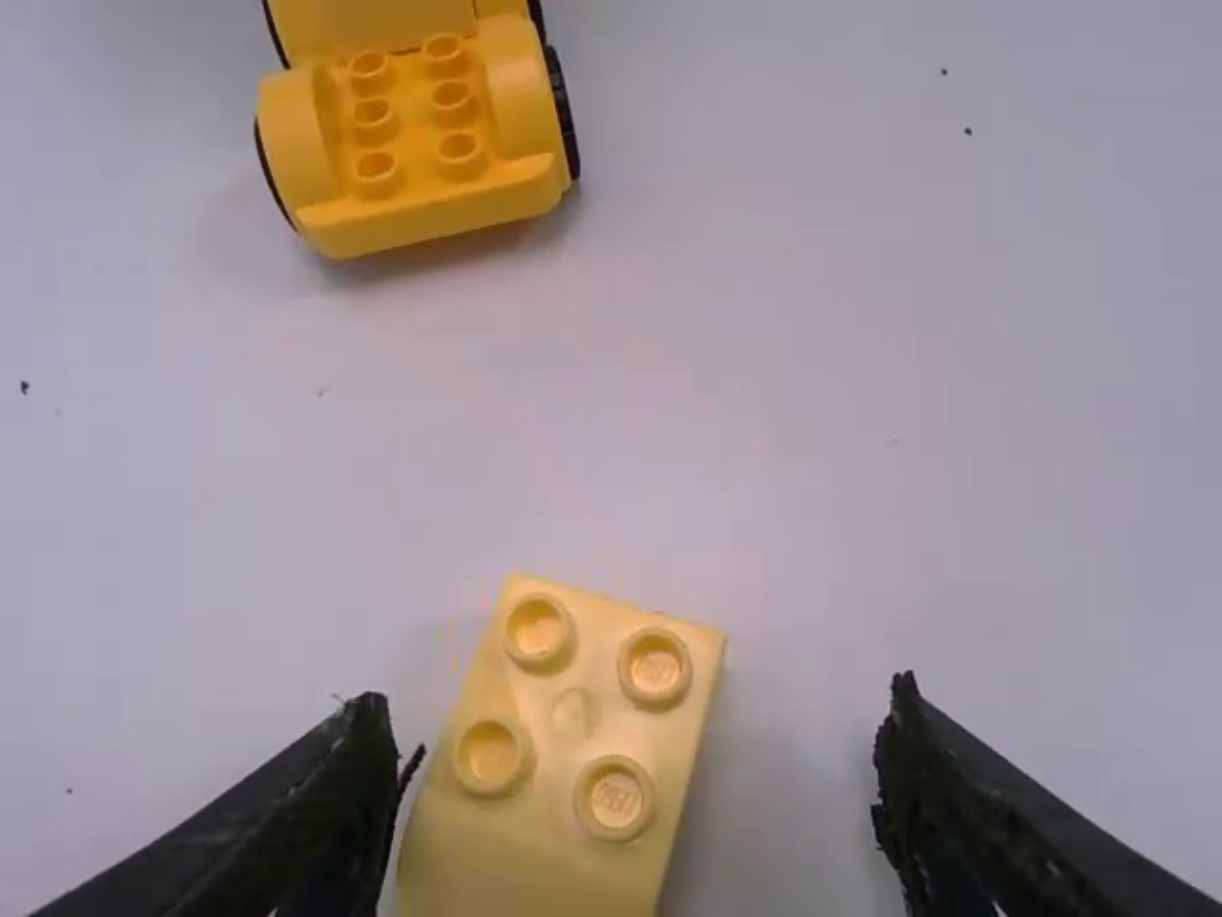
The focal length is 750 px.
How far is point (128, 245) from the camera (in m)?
0.169
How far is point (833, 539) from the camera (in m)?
0.124
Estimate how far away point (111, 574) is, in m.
0.131
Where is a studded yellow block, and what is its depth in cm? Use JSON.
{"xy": [548, 807], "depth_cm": 9.0}
